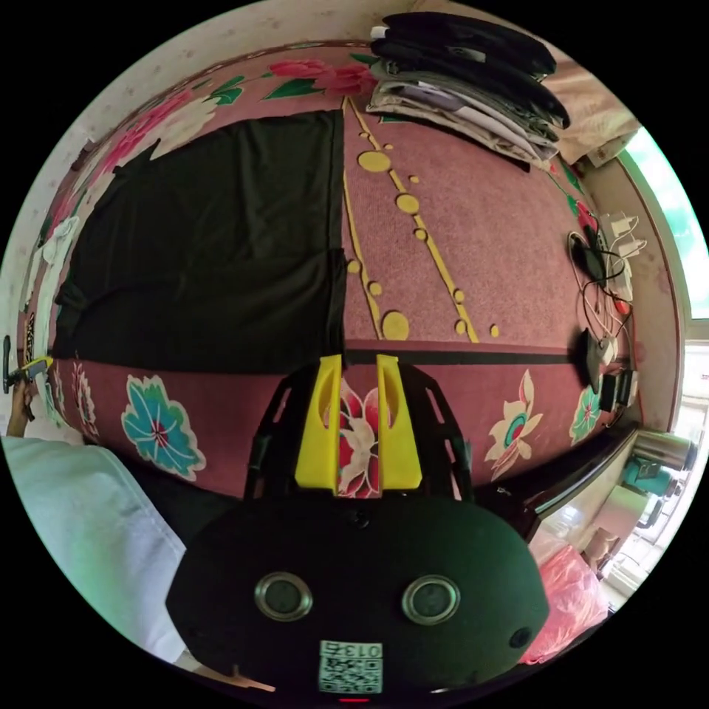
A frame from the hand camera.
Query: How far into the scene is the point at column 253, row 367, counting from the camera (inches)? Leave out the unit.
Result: 9.9
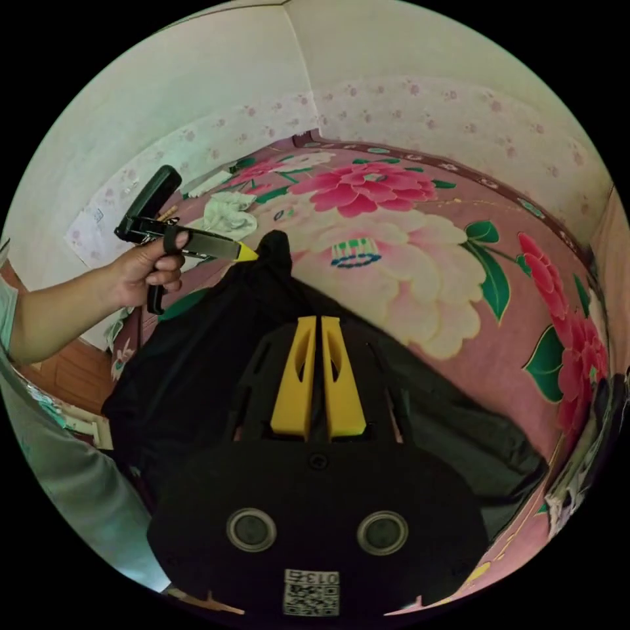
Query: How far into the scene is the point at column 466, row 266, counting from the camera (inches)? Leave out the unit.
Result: 13.7
